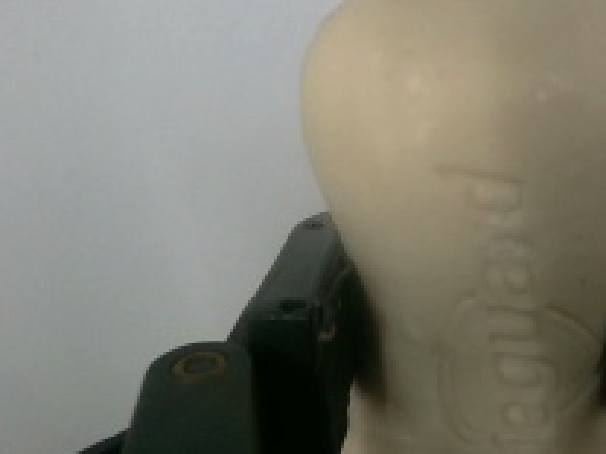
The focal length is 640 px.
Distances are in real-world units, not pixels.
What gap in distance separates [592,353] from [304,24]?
14.2 centimetres

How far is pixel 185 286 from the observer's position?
210 millimetres

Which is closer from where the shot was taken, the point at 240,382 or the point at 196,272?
the point at 240,382

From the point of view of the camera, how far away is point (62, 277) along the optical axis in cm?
21.3

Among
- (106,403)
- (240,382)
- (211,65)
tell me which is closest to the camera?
(240,382)

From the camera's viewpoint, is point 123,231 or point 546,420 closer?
point 546,420

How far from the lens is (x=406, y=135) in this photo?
0.06 meters

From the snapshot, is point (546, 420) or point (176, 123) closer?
point (546, 420)

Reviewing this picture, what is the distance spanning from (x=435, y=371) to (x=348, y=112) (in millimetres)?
33

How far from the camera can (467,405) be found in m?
0.08

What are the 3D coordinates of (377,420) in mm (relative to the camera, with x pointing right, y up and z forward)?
(10, -27, 87)

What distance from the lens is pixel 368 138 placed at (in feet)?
0.22

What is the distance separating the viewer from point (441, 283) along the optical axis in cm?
7.0

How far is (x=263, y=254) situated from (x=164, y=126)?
0.05 meters

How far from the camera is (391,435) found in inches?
3.35

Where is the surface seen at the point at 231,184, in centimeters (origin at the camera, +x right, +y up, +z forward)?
(-2.1, 1.3, 20.2)

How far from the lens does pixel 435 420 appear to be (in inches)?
3.12

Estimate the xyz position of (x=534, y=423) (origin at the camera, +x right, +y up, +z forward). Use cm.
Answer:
(2.9, -2.5, 7.5)

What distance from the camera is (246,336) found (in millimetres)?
74

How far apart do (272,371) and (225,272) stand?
13.7 cm

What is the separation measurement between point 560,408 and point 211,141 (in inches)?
5.75

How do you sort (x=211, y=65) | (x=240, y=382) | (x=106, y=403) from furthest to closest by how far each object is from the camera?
(x=106, y=403), (x=211, y=65), (x=240, y=382)

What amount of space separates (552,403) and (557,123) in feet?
0.12
